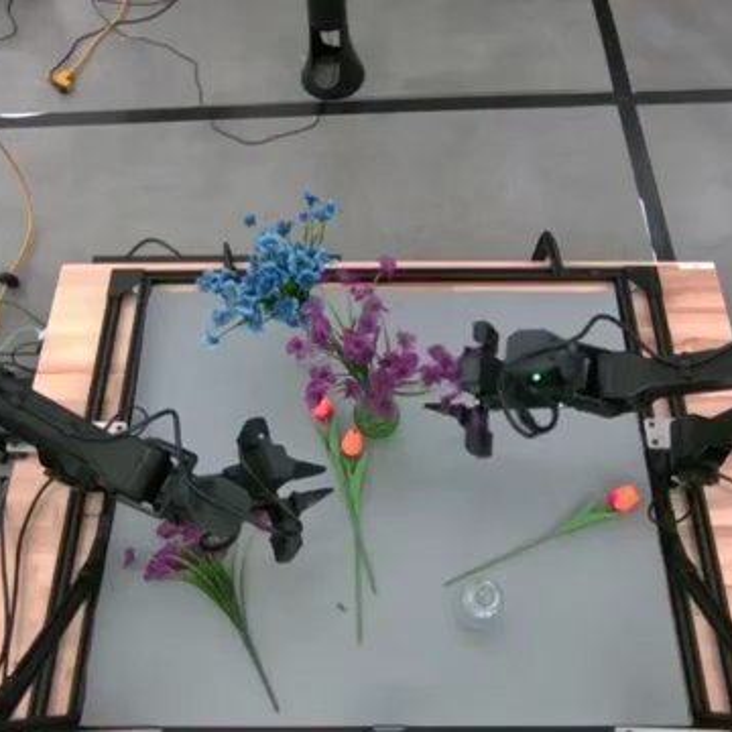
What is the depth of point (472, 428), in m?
0.841
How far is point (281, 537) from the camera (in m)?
0.768
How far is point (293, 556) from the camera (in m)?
0.781
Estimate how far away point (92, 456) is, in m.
0.708
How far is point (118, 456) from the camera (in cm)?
71.7
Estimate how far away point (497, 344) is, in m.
0.905
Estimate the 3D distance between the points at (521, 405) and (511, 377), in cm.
4.0
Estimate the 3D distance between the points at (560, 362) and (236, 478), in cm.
41.0
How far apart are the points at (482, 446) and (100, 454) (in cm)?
45.8
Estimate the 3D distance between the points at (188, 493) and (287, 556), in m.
0.162
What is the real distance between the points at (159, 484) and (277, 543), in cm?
15.5
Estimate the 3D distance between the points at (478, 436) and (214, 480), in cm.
34.0
